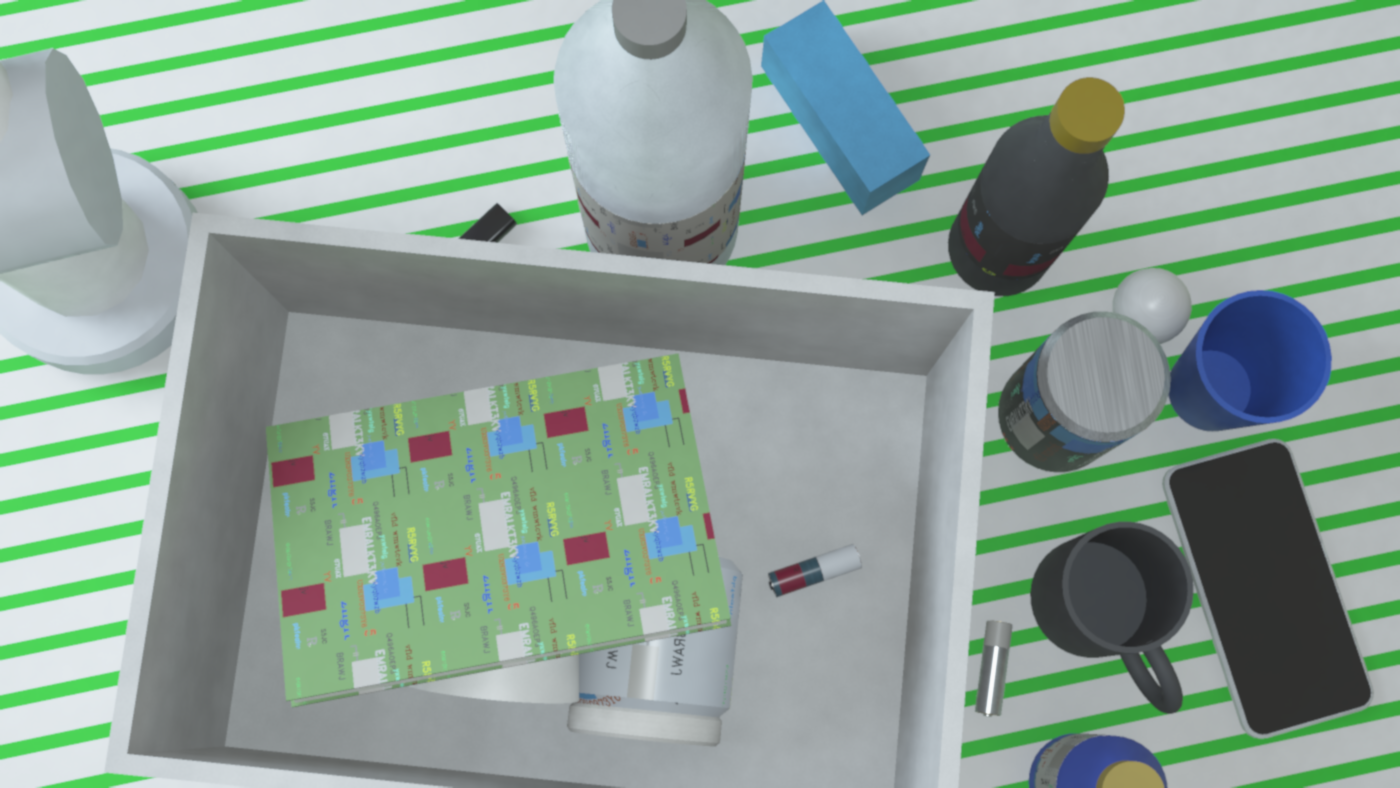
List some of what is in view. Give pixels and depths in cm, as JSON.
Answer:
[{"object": "ball", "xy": [1155, 302], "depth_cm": 95.0}, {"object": "bottle", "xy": [656, 127], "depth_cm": 74.2}]

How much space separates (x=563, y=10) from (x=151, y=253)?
0.899 ft

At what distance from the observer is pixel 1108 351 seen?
864 mm

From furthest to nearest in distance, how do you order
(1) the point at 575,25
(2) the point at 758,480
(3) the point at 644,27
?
(2) the point at 758,480
(1) the point at 575,25
(3) the point at 644,27

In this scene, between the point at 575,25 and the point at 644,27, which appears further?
the point at 575,25

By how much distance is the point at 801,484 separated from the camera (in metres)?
0.971

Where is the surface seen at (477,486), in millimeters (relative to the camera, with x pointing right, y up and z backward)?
(-106, -44, -832)

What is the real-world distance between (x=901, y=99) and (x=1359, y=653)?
40.1 cm

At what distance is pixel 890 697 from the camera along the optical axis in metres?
0.951

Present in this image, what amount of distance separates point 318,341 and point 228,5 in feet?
0.692

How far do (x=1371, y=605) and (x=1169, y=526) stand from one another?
118 millimetres

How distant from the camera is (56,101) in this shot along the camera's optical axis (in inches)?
31.18

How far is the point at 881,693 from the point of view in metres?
0.951

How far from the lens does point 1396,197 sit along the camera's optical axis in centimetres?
100.6

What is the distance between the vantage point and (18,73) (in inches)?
30.99

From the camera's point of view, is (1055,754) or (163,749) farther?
(1055,754)

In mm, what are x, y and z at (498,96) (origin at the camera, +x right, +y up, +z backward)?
(-117, 173, -1014)

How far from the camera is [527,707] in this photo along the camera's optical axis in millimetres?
949
